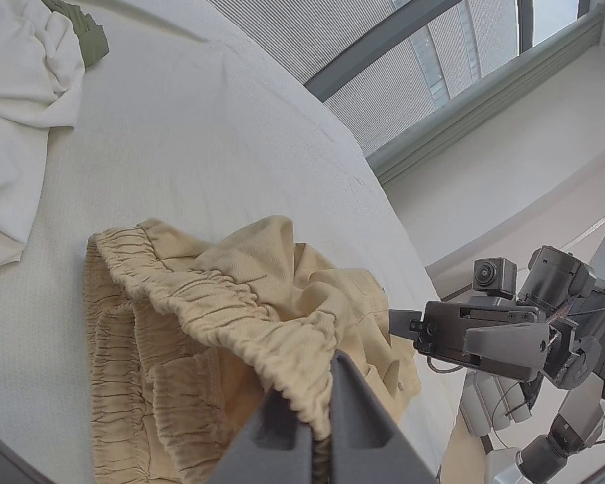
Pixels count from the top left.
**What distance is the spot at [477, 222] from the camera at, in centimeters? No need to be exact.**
165

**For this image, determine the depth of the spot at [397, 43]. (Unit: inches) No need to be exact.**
41

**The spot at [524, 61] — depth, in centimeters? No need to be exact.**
113

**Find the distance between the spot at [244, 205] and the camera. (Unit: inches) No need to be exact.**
12

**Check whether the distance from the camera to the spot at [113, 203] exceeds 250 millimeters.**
no

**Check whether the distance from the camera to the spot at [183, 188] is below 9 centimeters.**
no

